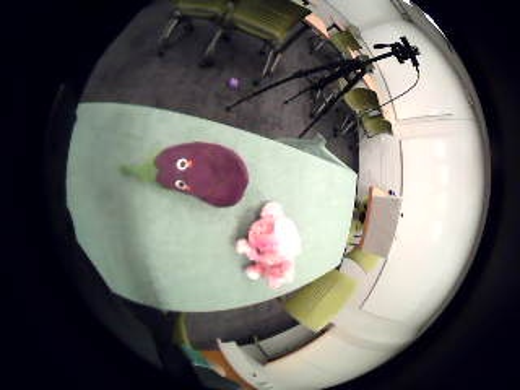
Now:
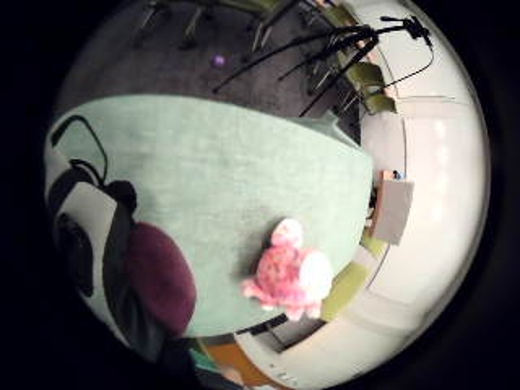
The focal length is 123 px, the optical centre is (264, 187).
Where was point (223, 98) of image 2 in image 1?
[233, 116]
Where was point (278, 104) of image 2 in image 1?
[282, 125]
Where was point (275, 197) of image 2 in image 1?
[265, 186]
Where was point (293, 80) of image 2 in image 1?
[297, 104]
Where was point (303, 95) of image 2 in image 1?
[304, 117]
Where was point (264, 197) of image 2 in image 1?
[258, 184]
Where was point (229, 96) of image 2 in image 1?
[239, 115]
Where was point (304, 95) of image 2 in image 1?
[306, 117]
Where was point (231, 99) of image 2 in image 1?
[241, 118]
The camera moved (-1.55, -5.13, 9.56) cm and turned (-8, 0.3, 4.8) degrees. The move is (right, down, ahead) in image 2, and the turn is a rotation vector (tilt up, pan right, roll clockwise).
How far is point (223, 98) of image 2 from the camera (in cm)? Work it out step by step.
Match in image 1: (233, 116)
Lens distortion: too large to triangulate
Estimated depth ≈ 74.0 cm
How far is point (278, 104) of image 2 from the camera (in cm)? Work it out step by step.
Match in image 1: (282, 125)
Lens distortion: too large to triangulate
Estimated depth ≈ 96.5 cm
